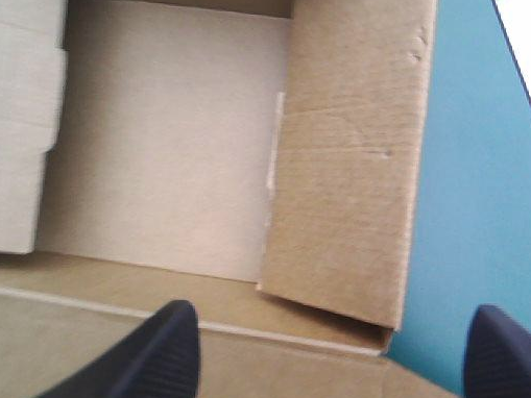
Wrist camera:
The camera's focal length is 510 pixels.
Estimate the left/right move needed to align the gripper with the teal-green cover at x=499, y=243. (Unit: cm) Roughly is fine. Just about 11 cm to the right.
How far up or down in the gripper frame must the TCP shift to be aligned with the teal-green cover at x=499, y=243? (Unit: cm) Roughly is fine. The gripper should go 7 cm down.
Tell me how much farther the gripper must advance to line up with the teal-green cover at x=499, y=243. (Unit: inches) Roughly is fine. Close to 8 in.
